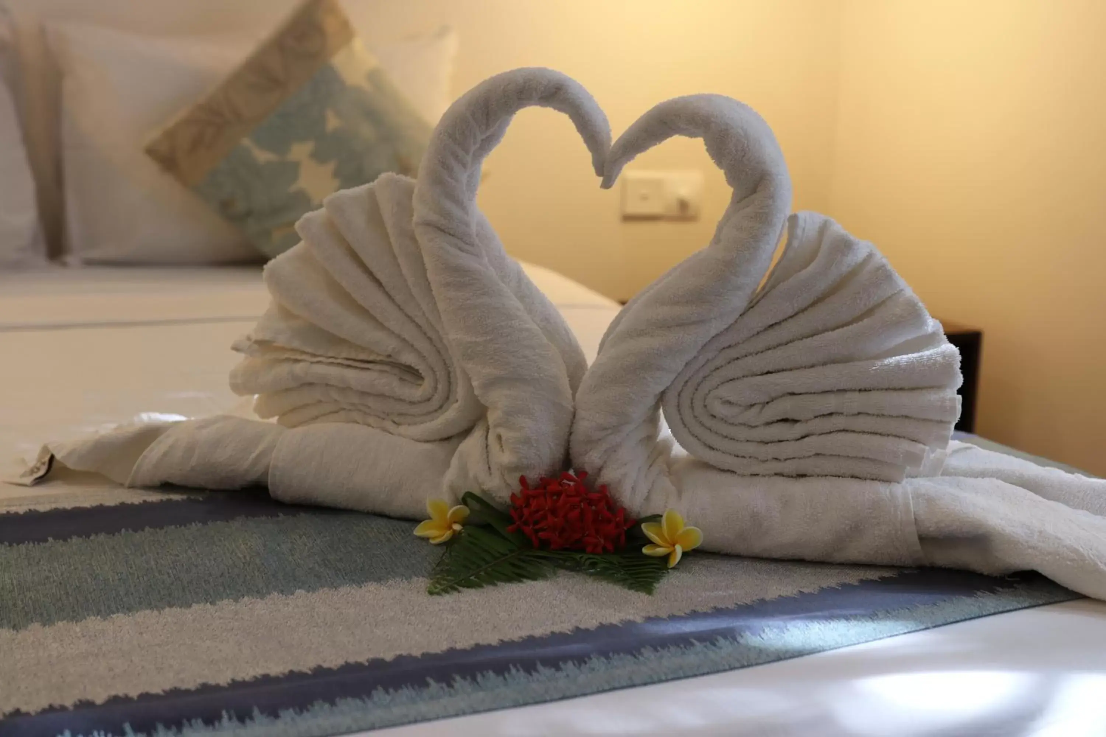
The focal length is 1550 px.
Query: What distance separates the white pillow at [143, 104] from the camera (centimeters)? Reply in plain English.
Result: The white pillow at [143, 104] appears at a camera distance of 230.9 cm.
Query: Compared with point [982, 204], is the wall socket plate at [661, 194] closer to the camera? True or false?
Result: False.
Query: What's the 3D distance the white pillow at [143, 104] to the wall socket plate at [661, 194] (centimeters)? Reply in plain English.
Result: The wall socket plate at [661, 194] lies at a distance from the white pillow at [143, 104] of about 105.8 cm.
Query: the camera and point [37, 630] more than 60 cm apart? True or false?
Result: True.
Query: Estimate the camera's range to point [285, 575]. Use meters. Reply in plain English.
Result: Point [285, 575] has a depth from the camera of 1.113 m.
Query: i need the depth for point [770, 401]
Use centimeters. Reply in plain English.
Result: Point [770, 401] sits 118.8 cm from the camera.
